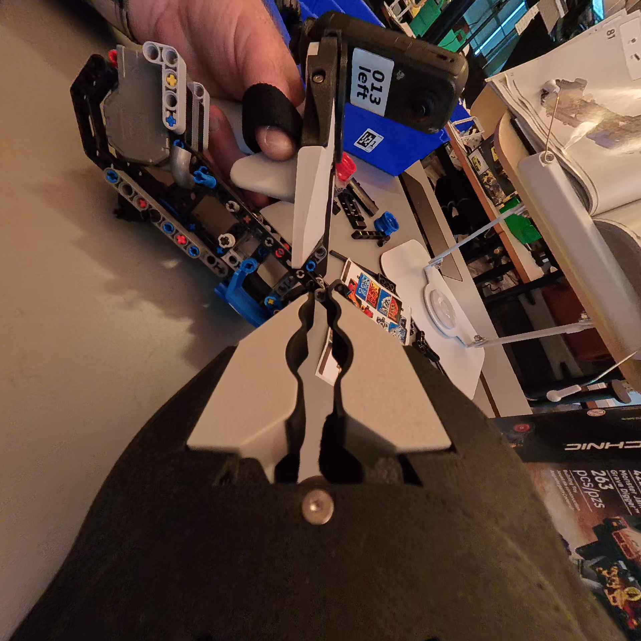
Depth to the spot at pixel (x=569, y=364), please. About 107.4 cm
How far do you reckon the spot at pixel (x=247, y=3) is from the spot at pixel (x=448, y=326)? About 36.7 cm
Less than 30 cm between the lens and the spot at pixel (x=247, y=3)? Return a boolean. True
